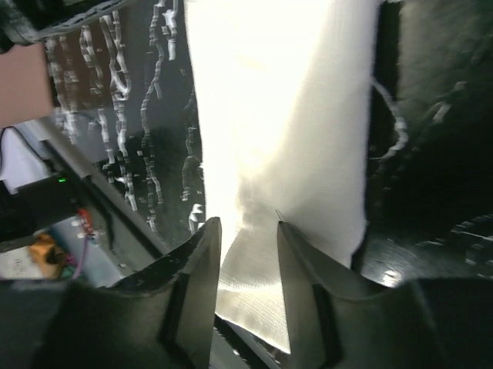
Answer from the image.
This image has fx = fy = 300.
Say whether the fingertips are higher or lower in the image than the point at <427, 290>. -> Higher
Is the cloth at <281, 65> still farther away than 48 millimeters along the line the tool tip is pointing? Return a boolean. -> False
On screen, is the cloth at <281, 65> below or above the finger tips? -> Above
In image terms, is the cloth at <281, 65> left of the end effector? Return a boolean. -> False
